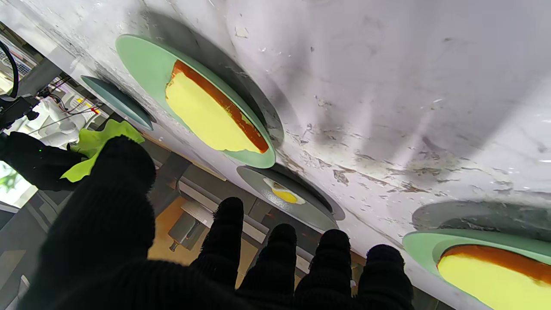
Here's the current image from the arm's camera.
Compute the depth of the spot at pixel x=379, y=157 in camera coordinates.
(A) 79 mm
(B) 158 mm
(B)
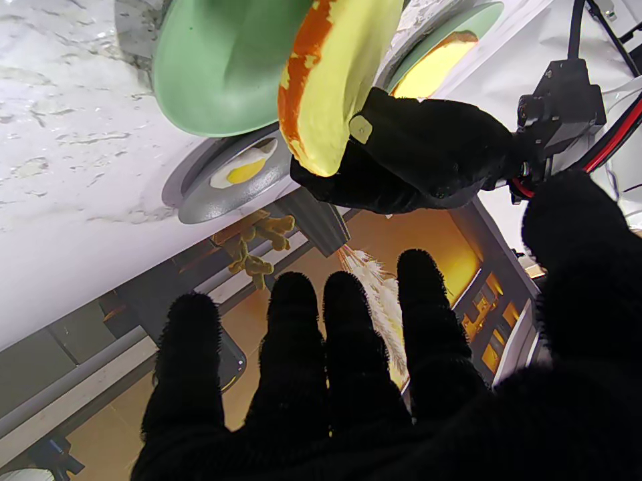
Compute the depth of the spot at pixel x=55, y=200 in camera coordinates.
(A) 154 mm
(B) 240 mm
(B)
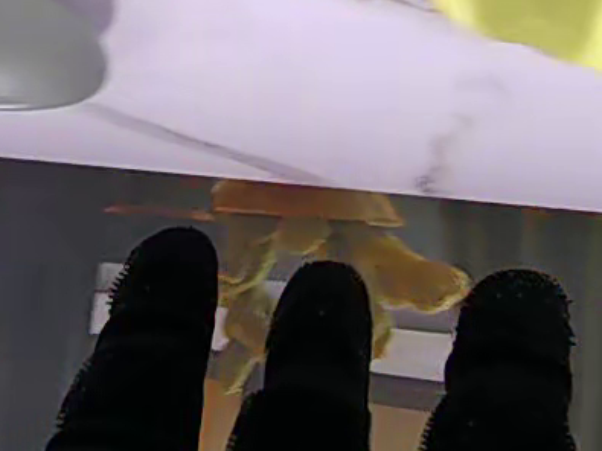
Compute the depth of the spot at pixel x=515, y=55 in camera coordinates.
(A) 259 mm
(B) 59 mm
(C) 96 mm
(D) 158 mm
(A)
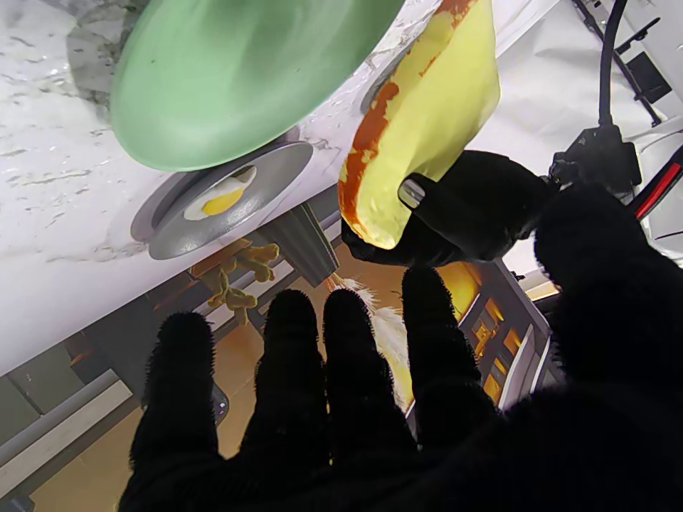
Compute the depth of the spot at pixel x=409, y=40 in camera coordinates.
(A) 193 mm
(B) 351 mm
(B)
